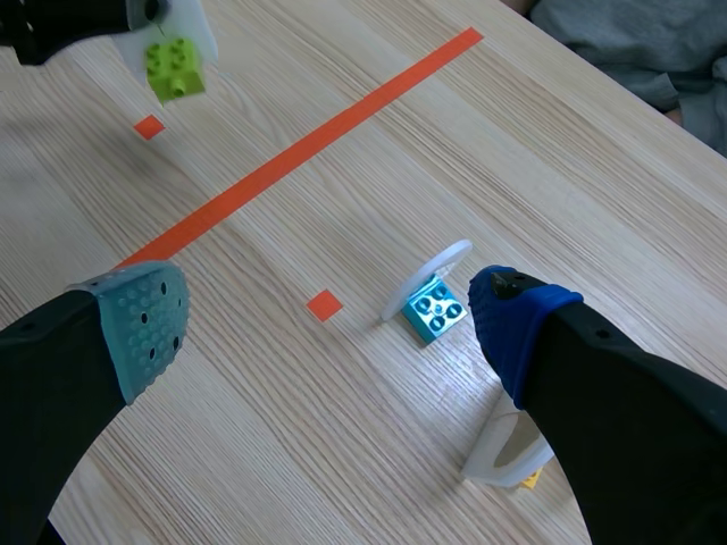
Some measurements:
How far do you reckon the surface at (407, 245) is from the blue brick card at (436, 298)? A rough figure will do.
61 millimetres.
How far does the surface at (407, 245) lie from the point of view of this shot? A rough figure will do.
359 millimetres.
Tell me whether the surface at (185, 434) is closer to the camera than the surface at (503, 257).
Yes.
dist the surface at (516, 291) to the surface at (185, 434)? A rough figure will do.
255 millimetres.
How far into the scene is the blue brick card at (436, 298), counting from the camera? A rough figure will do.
315 millimetres.
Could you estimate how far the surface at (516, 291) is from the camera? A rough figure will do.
107 millimetres.
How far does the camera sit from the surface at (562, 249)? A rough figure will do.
375 millimetres.
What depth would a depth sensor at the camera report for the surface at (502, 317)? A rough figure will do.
111 millimetres.
